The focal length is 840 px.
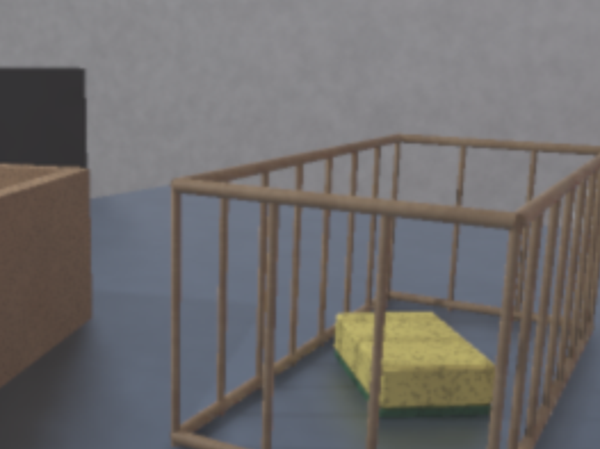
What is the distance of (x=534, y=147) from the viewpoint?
67.6 cm

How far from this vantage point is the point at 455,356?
0.516 metres

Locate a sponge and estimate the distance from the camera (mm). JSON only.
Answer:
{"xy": [416, 365], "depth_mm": 497}

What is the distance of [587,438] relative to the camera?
48.6 cm

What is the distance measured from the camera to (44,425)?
46.3 centimetres

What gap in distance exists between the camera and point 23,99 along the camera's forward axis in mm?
1397

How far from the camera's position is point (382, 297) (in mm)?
381

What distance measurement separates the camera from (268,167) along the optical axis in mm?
503
